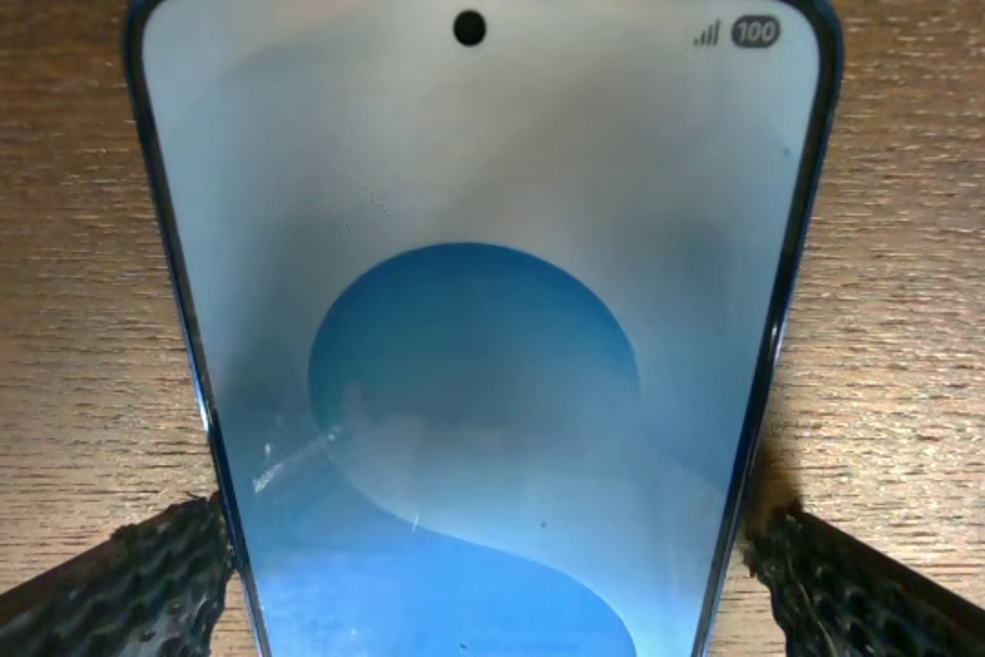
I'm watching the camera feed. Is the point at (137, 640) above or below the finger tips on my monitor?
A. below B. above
A.
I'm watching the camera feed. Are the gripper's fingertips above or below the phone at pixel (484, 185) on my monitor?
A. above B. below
B.
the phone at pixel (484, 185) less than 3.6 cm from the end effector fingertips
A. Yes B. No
B.
